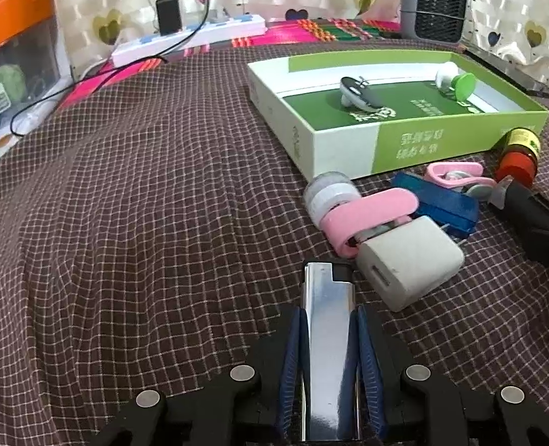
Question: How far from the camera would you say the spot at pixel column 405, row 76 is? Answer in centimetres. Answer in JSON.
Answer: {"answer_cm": 28.9}

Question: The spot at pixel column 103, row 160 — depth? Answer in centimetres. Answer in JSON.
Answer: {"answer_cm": 22.2}

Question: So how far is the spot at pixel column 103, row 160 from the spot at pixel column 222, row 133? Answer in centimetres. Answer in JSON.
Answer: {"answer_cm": 10.1}

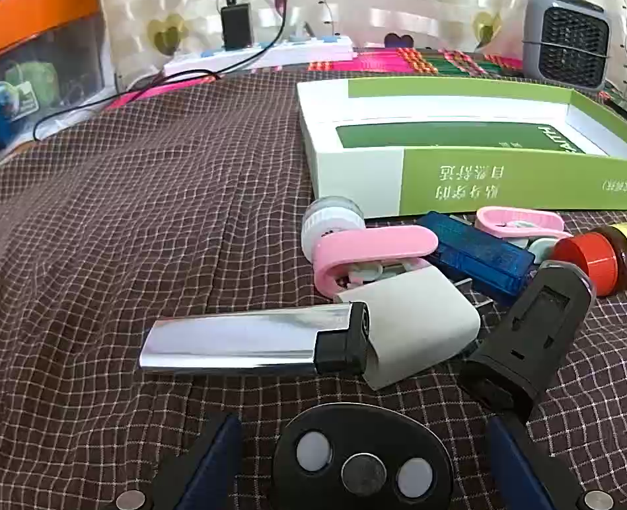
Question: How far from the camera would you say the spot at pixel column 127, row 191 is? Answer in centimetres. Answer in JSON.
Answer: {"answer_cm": 24.9}

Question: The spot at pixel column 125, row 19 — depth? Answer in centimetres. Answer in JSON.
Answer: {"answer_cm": 51.0}

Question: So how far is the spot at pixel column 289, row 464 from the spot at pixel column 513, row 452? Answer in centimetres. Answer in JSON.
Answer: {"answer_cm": 5.5}

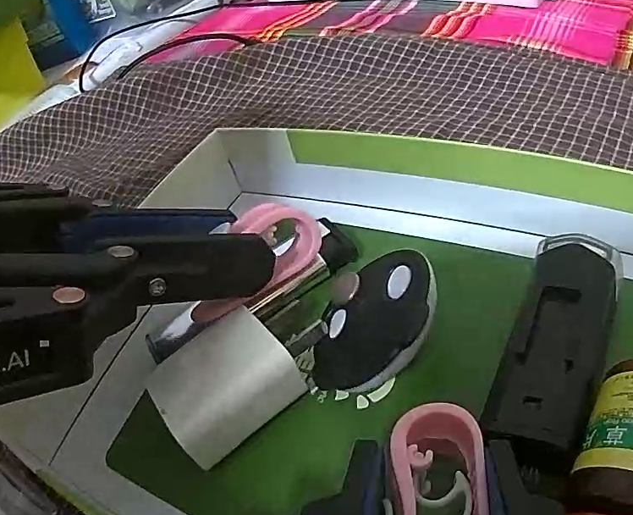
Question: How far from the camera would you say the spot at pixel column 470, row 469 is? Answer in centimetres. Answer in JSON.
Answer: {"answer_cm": 10.6}

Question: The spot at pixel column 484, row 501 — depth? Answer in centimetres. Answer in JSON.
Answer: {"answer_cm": 9.4}

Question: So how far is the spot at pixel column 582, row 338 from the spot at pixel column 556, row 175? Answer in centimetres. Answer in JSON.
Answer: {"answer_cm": 5.7}

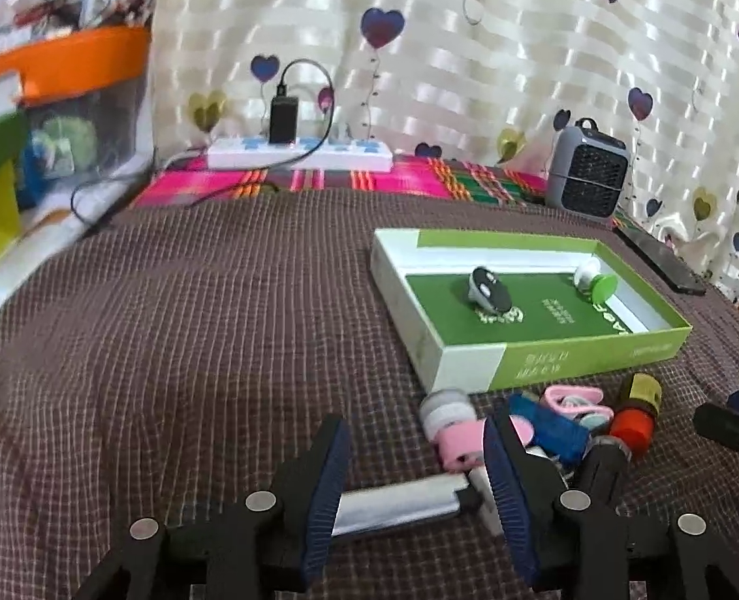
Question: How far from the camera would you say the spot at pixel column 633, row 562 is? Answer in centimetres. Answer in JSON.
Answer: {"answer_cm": 5.3}

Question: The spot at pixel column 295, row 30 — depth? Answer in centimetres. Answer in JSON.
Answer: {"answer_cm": 49.2}

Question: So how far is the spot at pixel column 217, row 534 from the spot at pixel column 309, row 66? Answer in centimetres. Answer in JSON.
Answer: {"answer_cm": 61.4}

